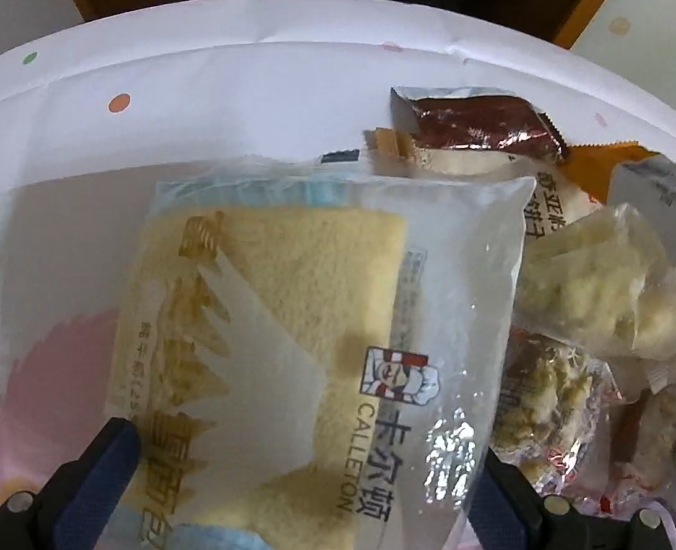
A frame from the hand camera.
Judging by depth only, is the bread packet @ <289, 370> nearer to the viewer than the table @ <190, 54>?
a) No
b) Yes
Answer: b)
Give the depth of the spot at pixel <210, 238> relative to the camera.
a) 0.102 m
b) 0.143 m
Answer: a)
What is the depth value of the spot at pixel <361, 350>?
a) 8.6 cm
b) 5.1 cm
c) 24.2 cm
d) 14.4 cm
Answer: a)
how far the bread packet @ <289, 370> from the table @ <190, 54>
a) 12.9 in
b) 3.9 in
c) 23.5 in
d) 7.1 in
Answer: d)
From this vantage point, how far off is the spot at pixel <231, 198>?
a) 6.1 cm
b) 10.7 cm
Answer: b)
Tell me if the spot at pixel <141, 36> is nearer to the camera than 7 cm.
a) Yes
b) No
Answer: b)
